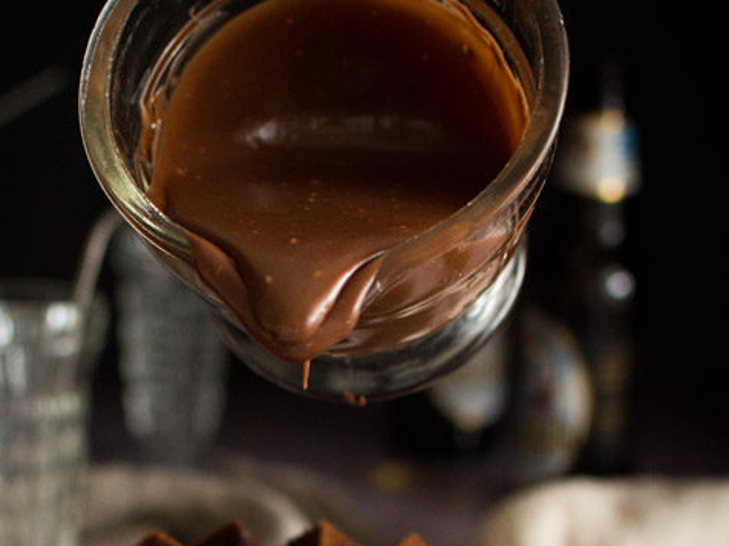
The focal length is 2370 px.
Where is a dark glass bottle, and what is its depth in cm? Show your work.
Pixel: (598, 268)
Edges: (604, 72), (607, 473)
Size in pixels = √((607 − 604)² + (473 − 72)²) = 401 px
True size ≈ 19.9 cm
Distance from the camera = focal length × true size / size in pixels = 2370 × 19.9 / 401 = 117.6 cm
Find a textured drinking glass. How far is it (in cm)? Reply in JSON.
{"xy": [20, 429], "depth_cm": 109.2}
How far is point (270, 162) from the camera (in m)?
0.76
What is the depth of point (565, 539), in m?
1.07
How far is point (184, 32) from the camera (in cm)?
77.3
